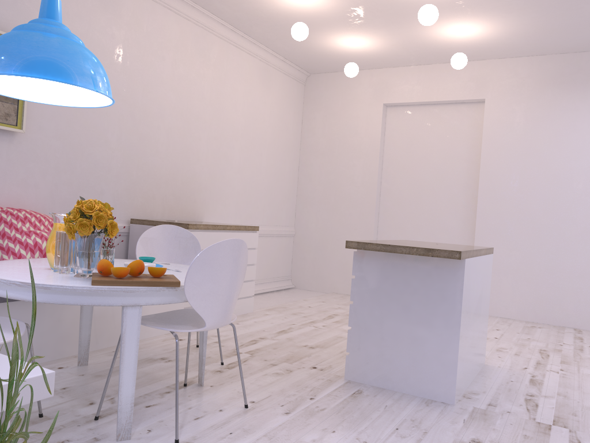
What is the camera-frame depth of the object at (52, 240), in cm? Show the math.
Opposite edges: (59, 213), (51, 268)
True size across the line of sight ≈ 26.1 cm
Size in the image = √((59 - 51)² + (268 - 213)²) = 56 px
Focal length ≈ 510 px
Depth = focal length · true size / size in the image = 510 · 26.1 / 56 = 237.7 cm
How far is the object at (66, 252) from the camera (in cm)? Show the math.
Opposite edges: (64, 231), (61, 273)
True size across the line of sight ≈ 19.2 cm
Size in the image = √((64 - 61)² + (273 - 231)²) = 42 px
Depth = focal length · true size / size in the image = 510 · 19.2 / 42 = 233.1 cm
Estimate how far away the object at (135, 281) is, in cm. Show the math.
Opposite edges: (91, 279), (179, 280)
True size across the line of sight ≈ 37.6 cm
Size in the image = √((179 - 91)² + (280 - 279)²) = 88 px
Depth = focal length · true size / size in the image = 510 · 37.6 / 88 = 217.9 cm
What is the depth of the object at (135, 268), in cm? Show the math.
Opposite edges: (97, 268), (166, 268)
True size across the line of sight ≈ 29.0 cm
Size in the image = 166 - 97 = 69 px
Depth = focal length · true size / size in the image = 510 · 29.0 / 69 = 214.3 cm
